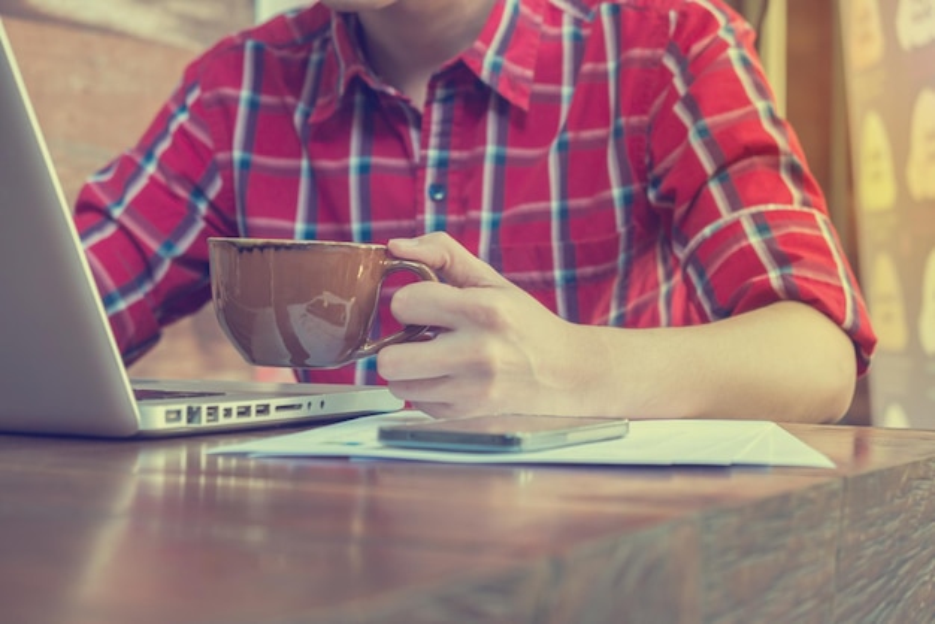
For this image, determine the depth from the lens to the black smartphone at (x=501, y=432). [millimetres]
860 millimetres
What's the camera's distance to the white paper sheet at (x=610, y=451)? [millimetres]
857 millimetres
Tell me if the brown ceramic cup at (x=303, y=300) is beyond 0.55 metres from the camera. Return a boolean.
true
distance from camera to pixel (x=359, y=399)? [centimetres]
108.6 centimetres
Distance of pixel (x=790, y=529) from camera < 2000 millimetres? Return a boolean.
true
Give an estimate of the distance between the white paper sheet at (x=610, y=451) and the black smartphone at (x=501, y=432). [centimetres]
5.0 centimetres
